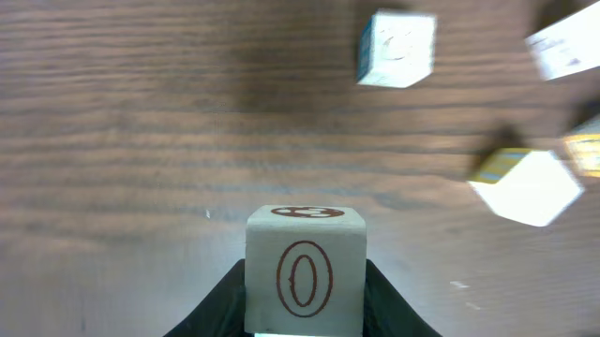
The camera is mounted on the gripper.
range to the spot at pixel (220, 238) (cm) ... 18.7
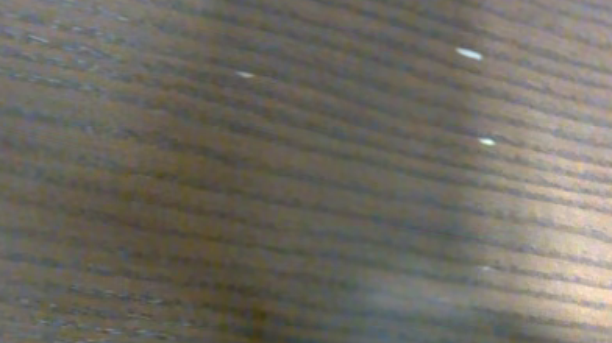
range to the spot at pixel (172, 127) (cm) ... 8.8
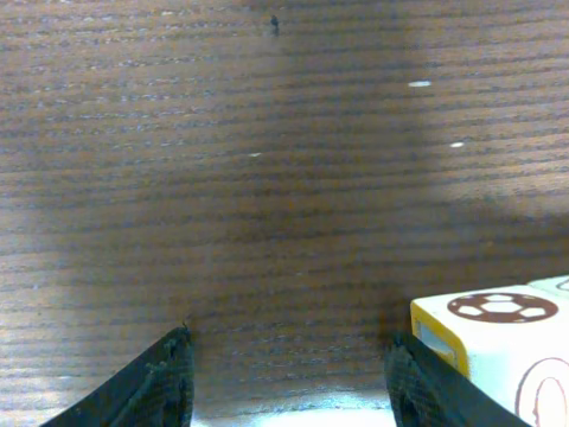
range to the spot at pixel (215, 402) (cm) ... 9.9
